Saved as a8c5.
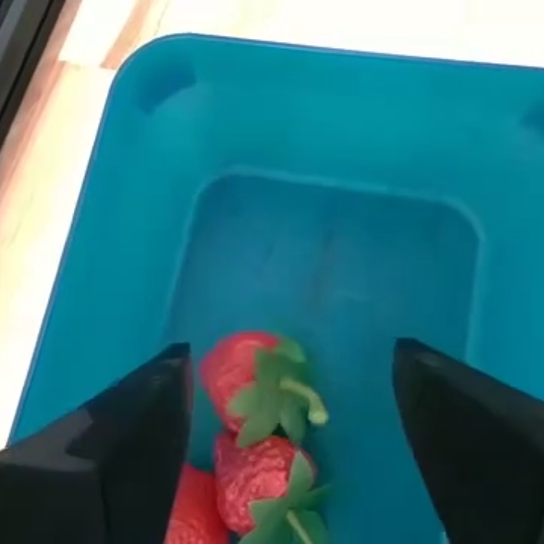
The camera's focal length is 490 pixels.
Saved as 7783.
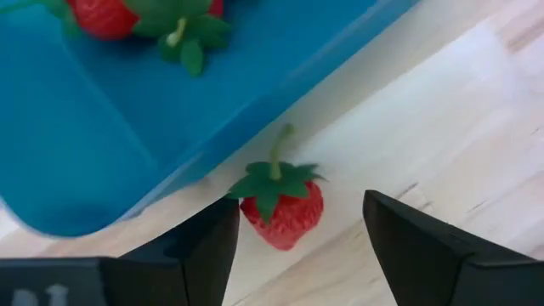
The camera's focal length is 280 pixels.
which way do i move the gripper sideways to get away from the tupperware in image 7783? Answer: right
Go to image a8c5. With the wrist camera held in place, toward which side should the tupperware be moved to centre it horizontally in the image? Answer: left
